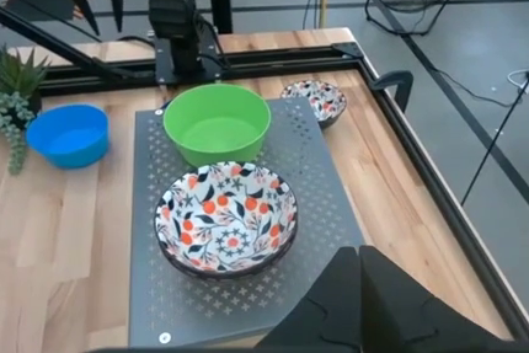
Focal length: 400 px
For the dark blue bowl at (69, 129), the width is 12 centimeters.
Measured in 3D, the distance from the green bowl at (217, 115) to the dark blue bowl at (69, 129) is 34 centimeters.
